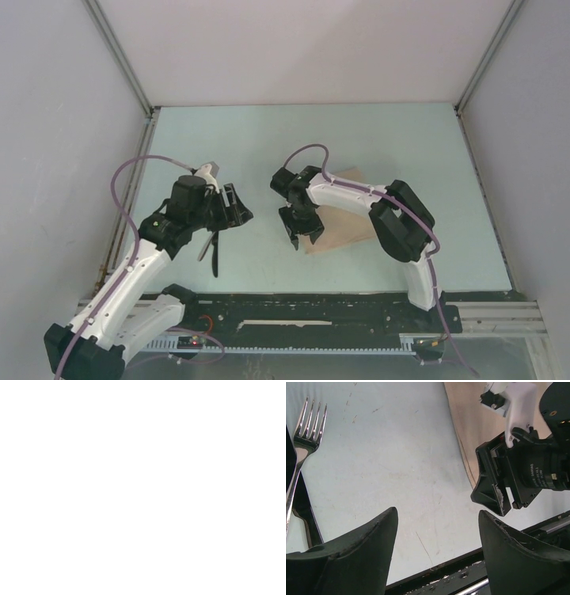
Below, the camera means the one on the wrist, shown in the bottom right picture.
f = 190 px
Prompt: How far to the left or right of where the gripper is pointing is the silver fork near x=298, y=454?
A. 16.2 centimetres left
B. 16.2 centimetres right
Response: A

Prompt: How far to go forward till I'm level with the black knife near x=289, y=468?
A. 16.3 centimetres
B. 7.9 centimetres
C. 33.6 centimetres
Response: B

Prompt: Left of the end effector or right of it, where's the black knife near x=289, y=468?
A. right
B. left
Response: B

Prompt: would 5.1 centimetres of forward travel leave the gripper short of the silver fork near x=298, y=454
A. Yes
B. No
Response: A

